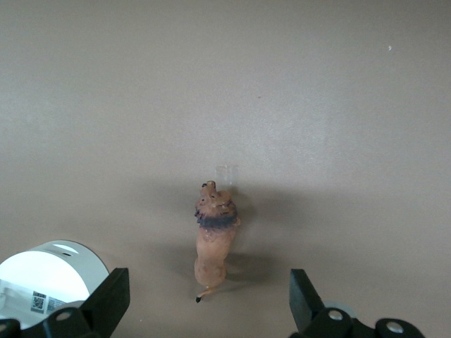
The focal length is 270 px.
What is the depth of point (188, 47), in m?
0.271
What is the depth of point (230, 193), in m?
0.272
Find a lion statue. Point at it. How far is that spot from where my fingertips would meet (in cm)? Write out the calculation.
Where the fingertips would meet: at (210, 275), depth ≈ 16.4 cm
Lion statue: at (213, 241), depth ≈ 21.8 cm
Ahead = object depth - fingertip depth = 21.8 - 16.4 = 5.4 cm
Right of the fingertips ≈ -0.1 cm
Down from the fingertips ≈ -0.6 cm
Straight-line distance = √(ahead² + right² + down²) = √(5.4² + (-0.1)² + (-0.6)²) = 5.4 cm
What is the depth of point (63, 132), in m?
0.291
